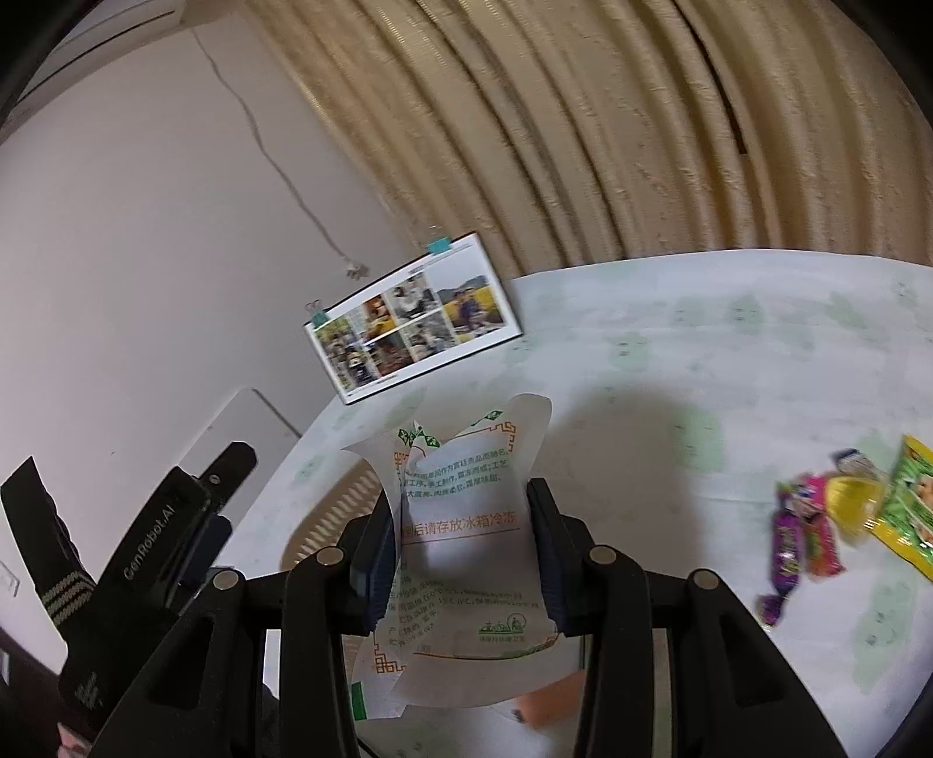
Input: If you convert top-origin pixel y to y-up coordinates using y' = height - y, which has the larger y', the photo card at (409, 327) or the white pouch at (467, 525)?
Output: the photo card
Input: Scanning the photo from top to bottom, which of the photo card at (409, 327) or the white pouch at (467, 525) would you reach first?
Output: the photo card
